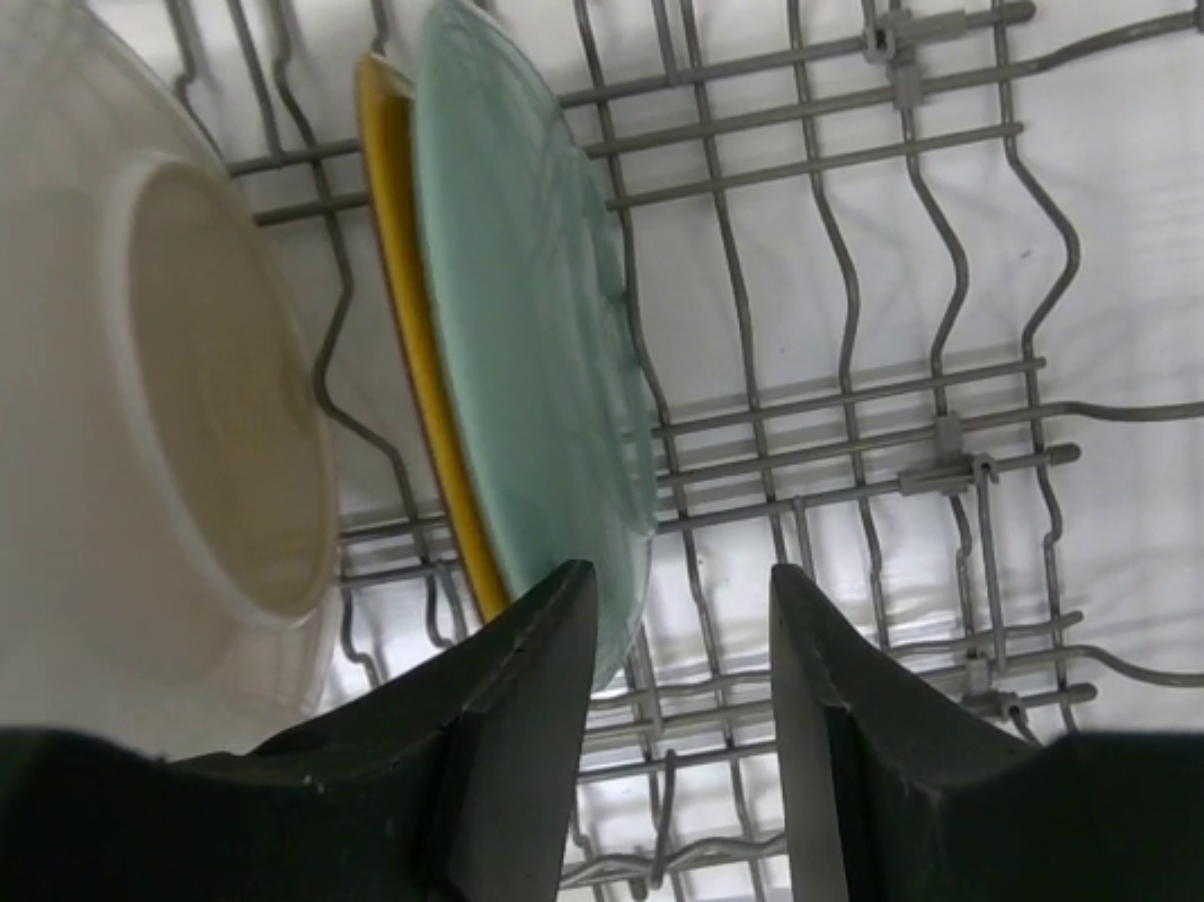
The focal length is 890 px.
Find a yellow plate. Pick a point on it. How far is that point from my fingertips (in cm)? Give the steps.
Where the fingertips would meet: at (679, 583), depth ~ 14.9 cm
Yellow plate: at (386, 98), depth ~ 14.5 cm
Forward = object depth - fingertip depth = 14.5 - 14.9 = -0.4 cm
Right of the fingertips ~ -4.8 cm
Down from the fingertips ~ -8.0 cm
Distance = sqrt(forward**2 + right**2 + down**2) = sqrt((-0.4)**2 + (-4.8)**2 + (-8.0)**2) = 9.3 cm
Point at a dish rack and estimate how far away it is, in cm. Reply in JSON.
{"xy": [871, 228], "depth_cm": 26.6}
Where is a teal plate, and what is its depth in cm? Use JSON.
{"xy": [521, 255], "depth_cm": 15.0}
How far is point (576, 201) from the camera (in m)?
0.18
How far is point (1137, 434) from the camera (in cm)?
28.4
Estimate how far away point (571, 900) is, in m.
0.33
